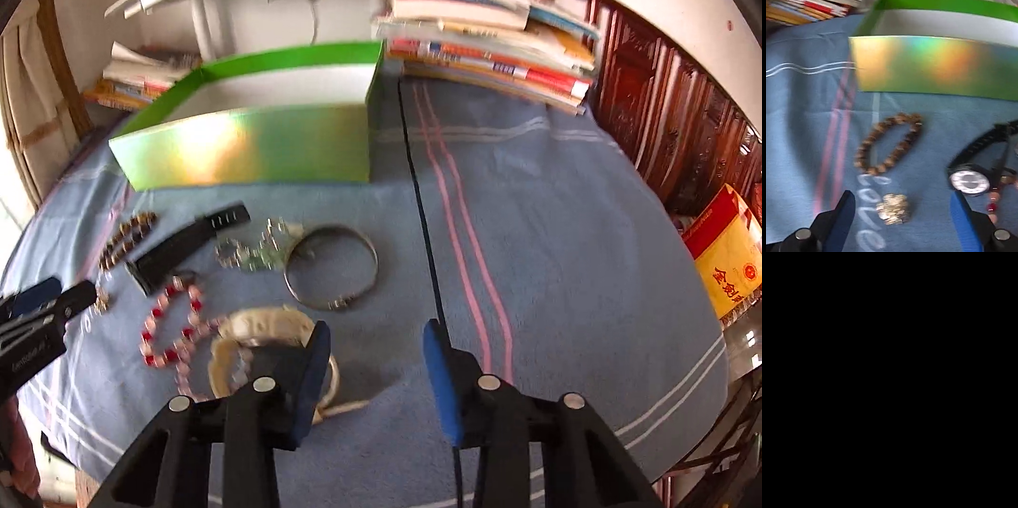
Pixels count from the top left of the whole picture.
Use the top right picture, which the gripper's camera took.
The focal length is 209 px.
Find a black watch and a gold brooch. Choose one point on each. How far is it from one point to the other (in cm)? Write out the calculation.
Black watch: at (973, 177), depth ≈ 14.5 cm
Gold brooch: at (894, 209), depth ≈ 14.7 cm
Gap across the image ≈ 6.2 cm
Depth gap = 14.7 - 14.5 = 0.2 cm
Total distance = √(gap across the image² + depth gap²) = √(6.2² + 0.2²) = 6.2 cm
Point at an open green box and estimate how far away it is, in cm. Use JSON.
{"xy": [956, 68], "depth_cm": 20.2}
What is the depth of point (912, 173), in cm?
17.6
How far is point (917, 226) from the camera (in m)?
0.147
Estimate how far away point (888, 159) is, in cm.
17.7
